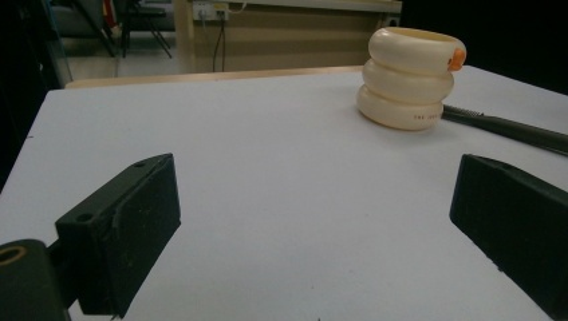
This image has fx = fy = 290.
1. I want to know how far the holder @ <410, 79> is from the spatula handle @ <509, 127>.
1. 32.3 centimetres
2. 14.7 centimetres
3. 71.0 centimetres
2. 14.7 centimetres
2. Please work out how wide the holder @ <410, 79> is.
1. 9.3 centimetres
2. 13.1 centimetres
1. 9.3 centimetres
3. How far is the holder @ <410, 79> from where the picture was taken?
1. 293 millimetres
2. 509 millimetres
1. 293 millimetres
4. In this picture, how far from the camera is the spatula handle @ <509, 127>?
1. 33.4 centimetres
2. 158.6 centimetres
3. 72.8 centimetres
1. 33.4 centimetres
